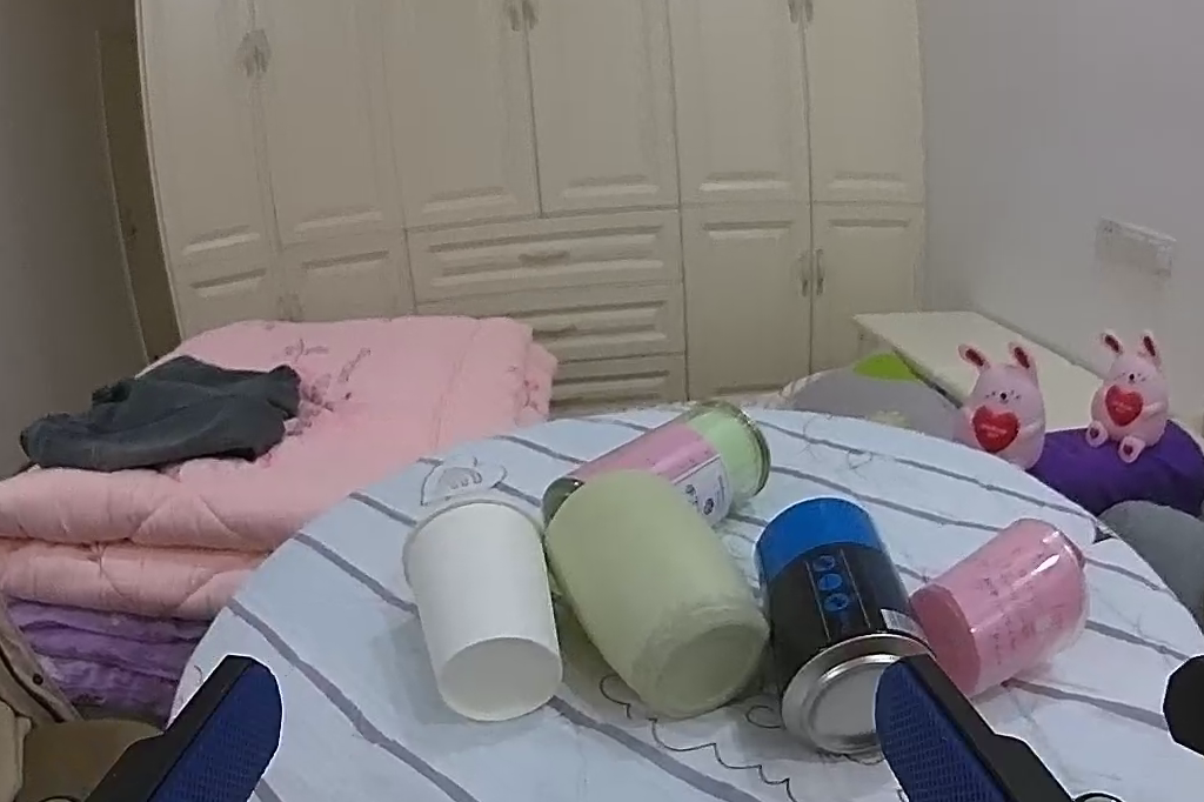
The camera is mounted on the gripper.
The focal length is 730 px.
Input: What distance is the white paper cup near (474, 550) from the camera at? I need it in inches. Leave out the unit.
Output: 12.8
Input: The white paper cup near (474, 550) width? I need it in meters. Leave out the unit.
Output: 0.058
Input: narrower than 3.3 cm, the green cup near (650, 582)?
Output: nope
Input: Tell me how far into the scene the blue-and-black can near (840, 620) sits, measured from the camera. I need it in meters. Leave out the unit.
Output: 0.255
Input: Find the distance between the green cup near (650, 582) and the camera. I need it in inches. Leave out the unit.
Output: 11.7
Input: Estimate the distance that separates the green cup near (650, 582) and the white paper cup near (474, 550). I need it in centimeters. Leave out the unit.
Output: 8.2
